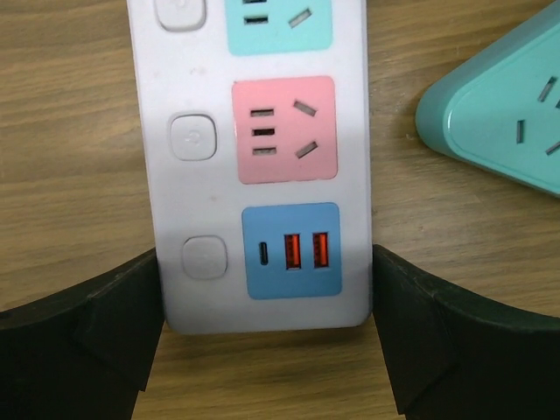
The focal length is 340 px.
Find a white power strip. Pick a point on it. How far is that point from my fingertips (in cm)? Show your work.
Where the fingertips would meet: pixel (269, 252), depth ≈ 14.9 cm
White power strip: pixel (254, 85), depth ≈ 10.9 cm
Forward = object depth - fingertip depth = 10.9 - 14.9 = -4.0 cm
Right of the fingertips ≈ -0.3 cm
Down from the fingertips ≈ -5.8 cm
Straight-line distance = √(forward² + right² + down²) = √((-4.0)² + (-0.3)² + (-5.8)²) = 7.1 cm
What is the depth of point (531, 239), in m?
0.149
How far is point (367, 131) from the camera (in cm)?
11.4
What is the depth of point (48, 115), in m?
0.143
